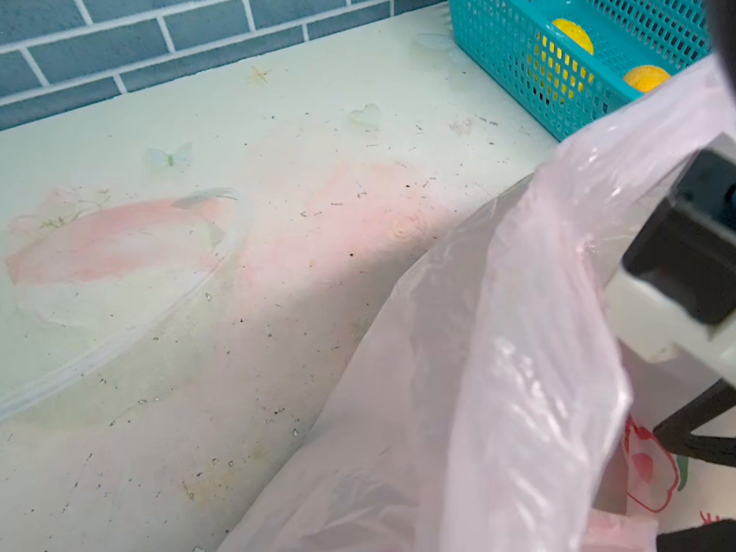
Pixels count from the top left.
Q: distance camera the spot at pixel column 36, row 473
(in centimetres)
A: I'd say 33.3 cm.
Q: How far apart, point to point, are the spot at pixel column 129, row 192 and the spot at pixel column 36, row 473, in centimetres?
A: Straight line: 24.1 cm.
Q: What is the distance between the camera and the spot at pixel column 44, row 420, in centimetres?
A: Approximately 35.6 cm.
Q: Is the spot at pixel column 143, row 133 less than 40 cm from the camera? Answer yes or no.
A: no
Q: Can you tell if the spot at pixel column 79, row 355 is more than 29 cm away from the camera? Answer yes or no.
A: yes
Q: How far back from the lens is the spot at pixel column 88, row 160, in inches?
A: Estimated at 20.2 in.
